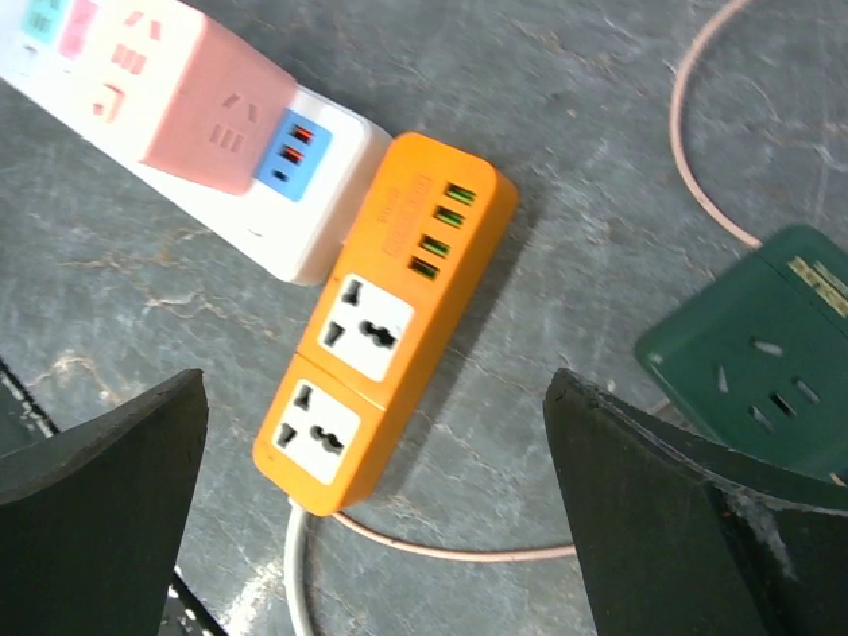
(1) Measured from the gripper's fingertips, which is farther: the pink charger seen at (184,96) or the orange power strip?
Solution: pink charger
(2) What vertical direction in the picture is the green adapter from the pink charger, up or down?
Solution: down
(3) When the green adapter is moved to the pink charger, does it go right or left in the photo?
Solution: left
